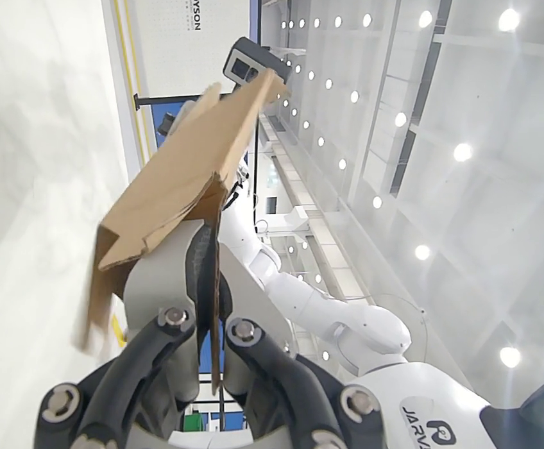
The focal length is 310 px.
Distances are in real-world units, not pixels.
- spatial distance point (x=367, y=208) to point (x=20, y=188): 631 centimeters
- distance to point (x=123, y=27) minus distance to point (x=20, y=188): 221 centimeters
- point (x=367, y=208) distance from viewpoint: 623 centimeters
